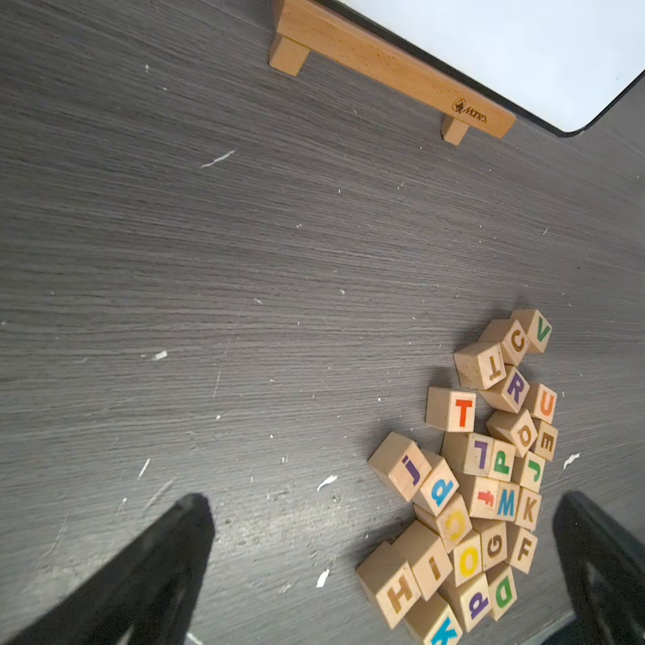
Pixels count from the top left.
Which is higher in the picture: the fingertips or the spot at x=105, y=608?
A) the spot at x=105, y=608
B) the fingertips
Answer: B) the fingertips
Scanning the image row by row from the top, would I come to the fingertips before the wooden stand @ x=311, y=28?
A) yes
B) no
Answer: B) no
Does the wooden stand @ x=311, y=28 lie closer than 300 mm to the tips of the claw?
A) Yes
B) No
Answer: A) Yes
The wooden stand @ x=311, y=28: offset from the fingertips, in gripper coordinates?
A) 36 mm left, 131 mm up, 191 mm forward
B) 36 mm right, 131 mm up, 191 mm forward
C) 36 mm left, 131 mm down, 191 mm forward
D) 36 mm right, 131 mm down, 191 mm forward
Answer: A) 36 mm left, 131 mm up, 191 mm forward
